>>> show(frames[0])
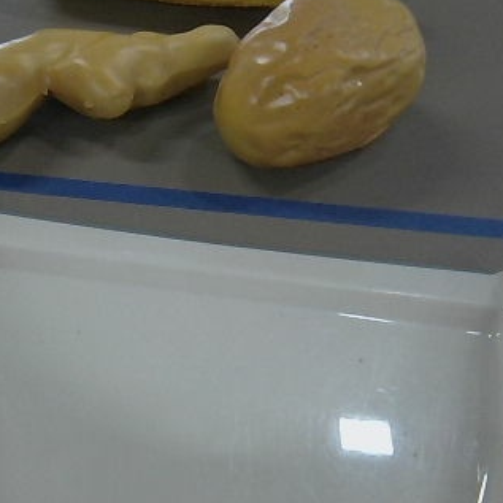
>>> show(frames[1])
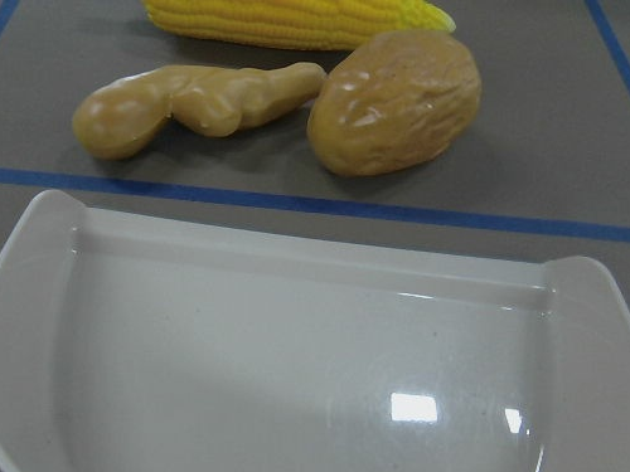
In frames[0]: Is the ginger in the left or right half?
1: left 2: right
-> 1
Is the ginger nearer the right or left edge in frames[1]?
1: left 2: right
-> 1
